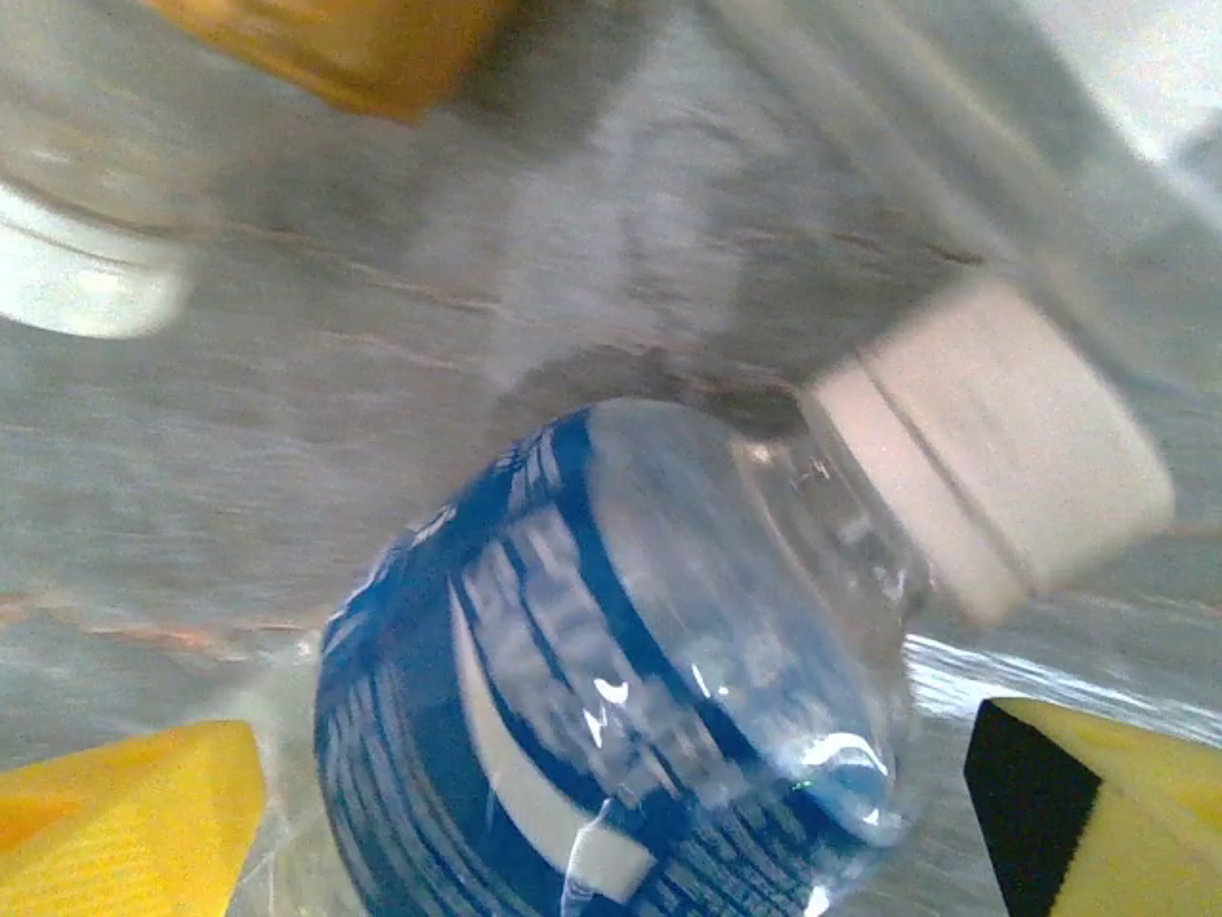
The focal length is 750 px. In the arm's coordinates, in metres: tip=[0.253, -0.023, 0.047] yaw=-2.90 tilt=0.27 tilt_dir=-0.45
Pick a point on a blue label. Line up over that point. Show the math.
Blue label: pixel (573, 746)
Where the gripper would land: (611, 738)
Gap right in the image ~ 0.000 m
Gap up in the image ~ 0.011 m
Image right, in the arm's axes = (cos(yaw), sin(yaw)) = (cos(-2.90), sin(-2.90)) = (-0.971, -0.239)
Image up, in the arm's axes = (-sin(yaw), cos(yaw)) = (0.239, -0.971)
Move = gap right * image right + gap up * image up = 0.000 * (-0.971, -0.239) + 0.011 * (0.239, -0.971) = (0.003, -0.011) m
Target = tip + move = (0.253, -0.023) + (0.003, -0.011) = (0.256, -0.034) m
Distance to move = sqrt(0.003**2 + (-0.011)**2) = 0.011 m
Lined up already (within 0.02 m)? 0.011 < 0.02, so yes
